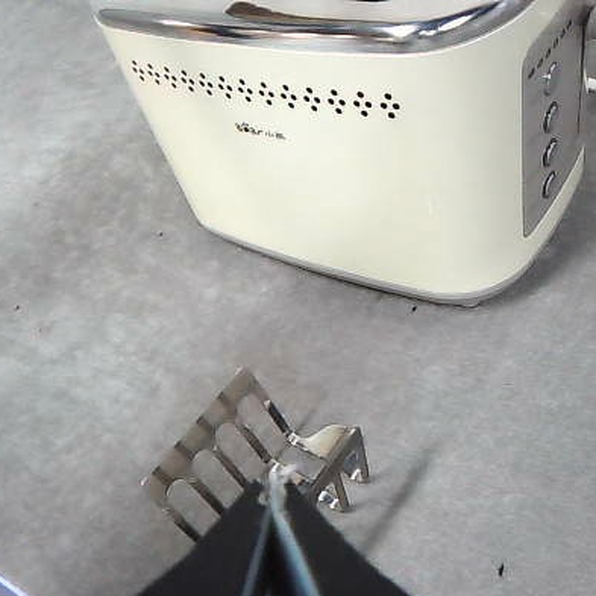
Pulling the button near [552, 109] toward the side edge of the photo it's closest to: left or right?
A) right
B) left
A)
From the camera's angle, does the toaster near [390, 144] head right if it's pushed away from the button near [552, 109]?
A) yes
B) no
B)
